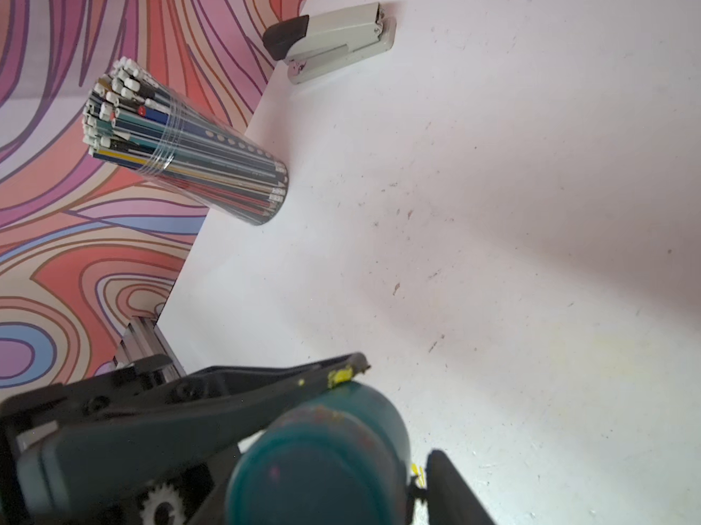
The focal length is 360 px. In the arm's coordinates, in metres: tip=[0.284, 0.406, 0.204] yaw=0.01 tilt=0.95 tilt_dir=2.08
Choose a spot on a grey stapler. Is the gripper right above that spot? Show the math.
Grey stapler: pixel (324, 41)
Where the gripper would land: (502, 429)
Error right in the picture ≈ -0.125 m
Error up in the picture ≈ 0.360 m
Picture right, in the arm's axes = (cos(yaw), sin(yaw)) = (cos(0.01), sin(0.01)) = (1.000, 0.010)
Picture up, in the arm's axes = (-sin(yaw), cos(yaw)) = (-0.010, 1.000)
Move = error right · picture right + error up · picture up = -0.125 · (1.000, 0.010) + 0.360 · (-0.010, 1.000) = (-0.129, 0.359) m
New position = tip + move = (0.284, 0.406) + (-0.129, 0.359) = (0.155, 0.765) m
Distance to move = √((-0.129)² + 0.359²) = 0.381 m
Lined up (within 0.02 m)? 0.381 ≥ 0.02, so no
